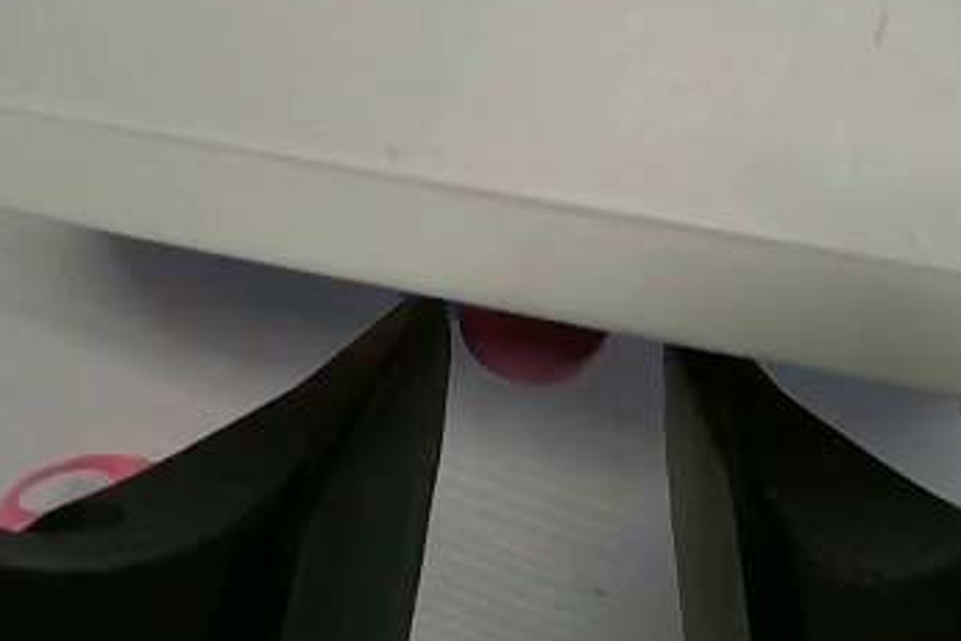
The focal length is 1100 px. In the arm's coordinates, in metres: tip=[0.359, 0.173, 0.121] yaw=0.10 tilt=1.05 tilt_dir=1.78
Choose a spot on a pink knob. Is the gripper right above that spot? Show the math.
Pink knob: at (525, 344)
Spot straight below the gripper: (553, 324)
Error right in the picture ≈ 0.000 m
Error up in the picture ≈ -0.003 m
Picture right, in the arm's axes = (cos(yaw), sin(yaw)) = (cos(0.10), sin(0.10)) = (0.995, 0.100)
Picture up, in the arm's axes = (-sin(yaw), cos(yaw)) = (-0.100, 0.995)
Move = error right · picture right + error up · picture up = 0.000 · (0.995, 0.100) + (-0.003) · (-0.100, 0.995) = (0.000, -0.003) m
Goal = tip + move = (0.359, 0.173) + (0.000, -0.003) = (0.359, 0.170) m
Distance to move = √(0.000² + (-0.003)²) = 0.003 m
Lined up (within 0.02 m)? 0.003 < 0.02, so yes
